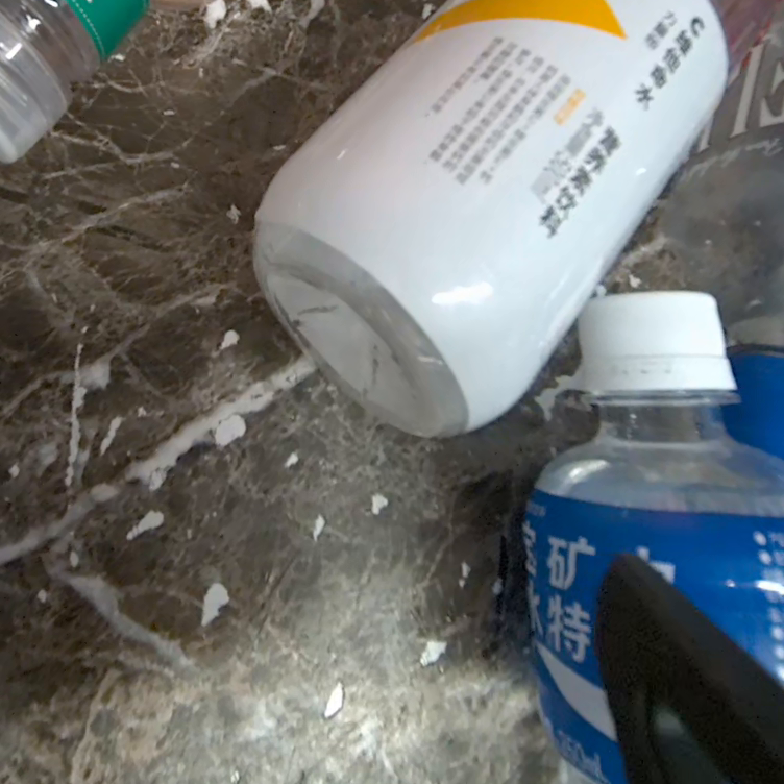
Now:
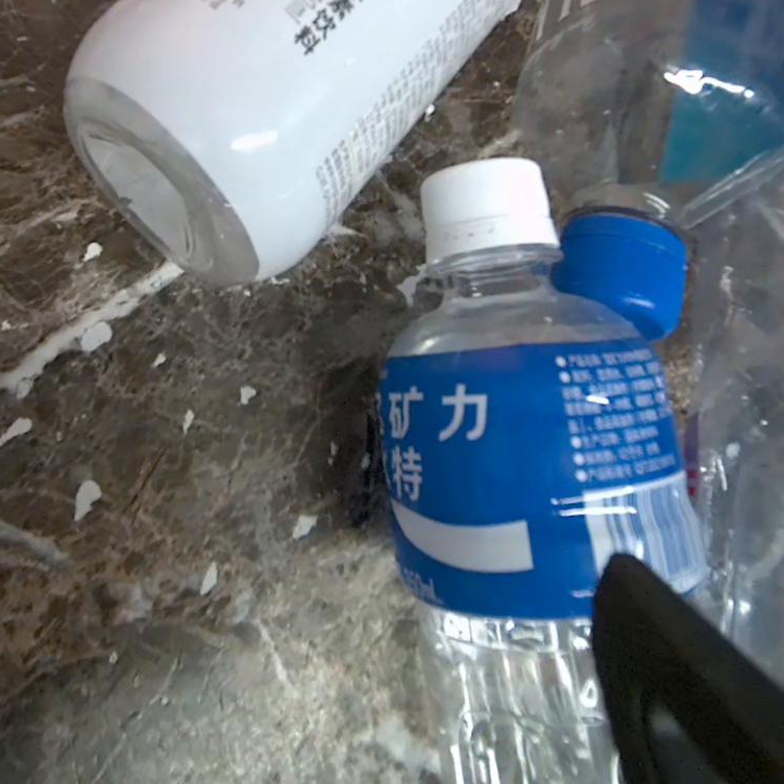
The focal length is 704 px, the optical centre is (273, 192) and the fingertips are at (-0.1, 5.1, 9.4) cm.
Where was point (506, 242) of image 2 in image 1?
[681, 385]
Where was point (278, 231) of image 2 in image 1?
[491, 393]
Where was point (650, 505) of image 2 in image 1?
out of view
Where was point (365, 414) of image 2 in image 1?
[499, 535]
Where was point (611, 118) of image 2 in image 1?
out of view
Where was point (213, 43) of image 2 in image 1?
[444, 211]
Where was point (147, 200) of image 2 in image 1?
[327, 330]
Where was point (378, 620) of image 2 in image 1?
[506, 763]
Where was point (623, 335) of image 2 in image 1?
out of view
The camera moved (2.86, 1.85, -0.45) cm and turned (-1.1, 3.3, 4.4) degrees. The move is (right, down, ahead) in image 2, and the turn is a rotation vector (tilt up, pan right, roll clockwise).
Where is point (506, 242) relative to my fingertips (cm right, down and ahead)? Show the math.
Same point in image 1: (681, 385)
Lens distortion: small
Corrected for the turn = (681, 385) rotated by (1.1, -3.3, -4.4) degrees = (639, 336)
Disparity in x = 639 - 506 = 133 px
Pixels from centre = 639 - 273 = 366 px
Depth = (focal length · move right - pixels from centre · move ahead) / disparity = (704 · 2.86 - 366 · (-0.45)) / 133 = (2013.44 - (-164.7)) / 133 = 2178.14 / 133 = 16.4 cm
Right of the camera = (x - centre x) · depth / focal length = (506 - 273) · 16.4 / 704 = 5.4 cm
Down from the camera = (y - centre y) · depth / focal length = (242 - 192) · 16.4 / 704 = 1.2 cm
From the fingertips = (right, down, depth) - fingertips = (5.4, 1.2, 16.4) - (-0.1, 5.1, 9.4) = (5.5, -3.9, 7.0) cm
If I closed now, would that point be between the fingertips? no
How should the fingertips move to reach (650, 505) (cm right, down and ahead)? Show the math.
Same point in image 1: out of view, so can't triangulate
Estimated depth ≈ 13.5 cm
Right of the camera ≈ 7.3 cm
Down from the camera ≈ 5.6 cm
From the fingertips = (right, down, depth) - fingertips = (7.3, 5.6, 13.5) - (-0.1, 5.1, 9.4) = (7.4, 0.5, 4.1) cm
If I closed now, would that point be between the fingertips? no
